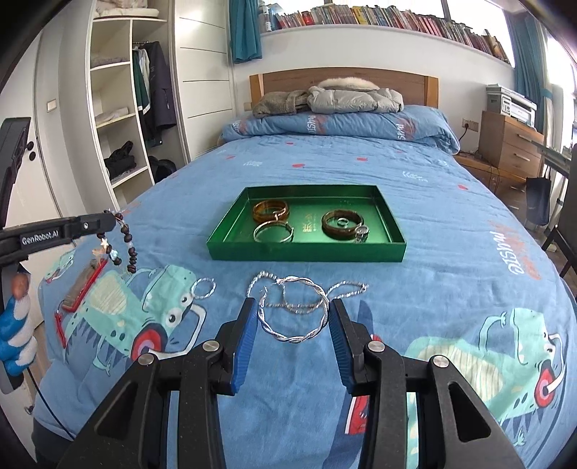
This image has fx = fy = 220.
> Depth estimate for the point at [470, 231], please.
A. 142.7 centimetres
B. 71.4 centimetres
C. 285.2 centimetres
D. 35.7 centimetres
D
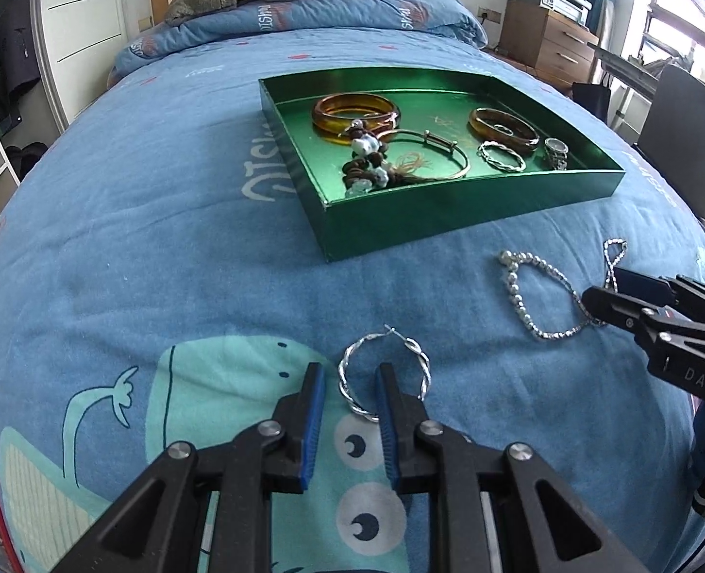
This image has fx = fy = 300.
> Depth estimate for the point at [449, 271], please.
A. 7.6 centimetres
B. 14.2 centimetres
B
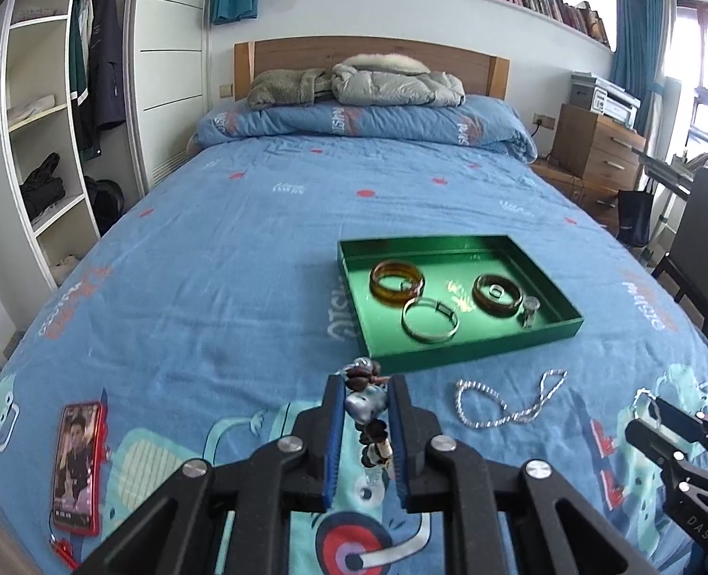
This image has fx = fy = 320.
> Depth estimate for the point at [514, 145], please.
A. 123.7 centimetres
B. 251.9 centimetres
A
